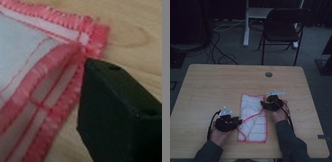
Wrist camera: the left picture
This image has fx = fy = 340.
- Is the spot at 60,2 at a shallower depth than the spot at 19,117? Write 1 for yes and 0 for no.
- 0
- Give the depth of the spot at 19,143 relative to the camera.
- approximately 12.6 cm
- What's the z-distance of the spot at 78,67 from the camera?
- approximately 14.4 cm
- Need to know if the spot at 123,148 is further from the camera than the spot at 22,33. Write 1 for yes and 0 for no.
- 0
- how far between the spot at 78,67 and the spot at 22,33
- approximately 2.8 cm
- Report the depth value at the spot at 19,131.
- approximately 12.9 cm
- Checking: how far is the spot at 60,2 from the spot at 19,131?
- approximately 6.7 cm
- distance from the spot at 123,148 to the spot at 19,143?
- approximately 5.6 cm
